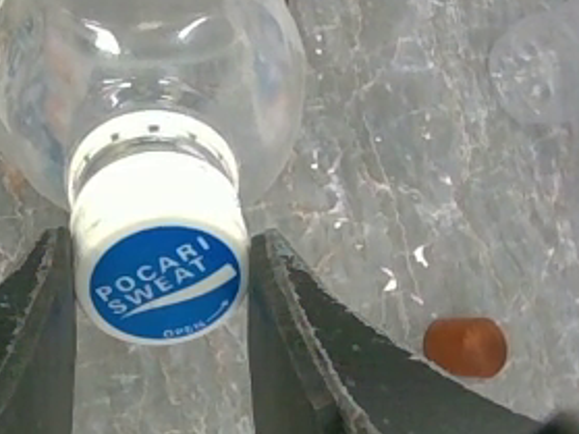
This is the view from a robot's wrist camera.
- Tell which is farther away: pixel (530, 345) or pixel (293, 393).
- Pixel (530, 345).
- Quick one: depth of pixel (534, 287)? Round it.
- ~0.52 metres.
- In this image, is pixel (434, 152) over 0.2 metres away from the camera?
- Yes.
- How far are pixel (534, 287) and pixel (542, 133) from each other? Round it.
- ~0.09 metres.
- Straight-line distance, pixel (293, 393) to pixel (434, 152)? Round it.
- ~0.42 metres.
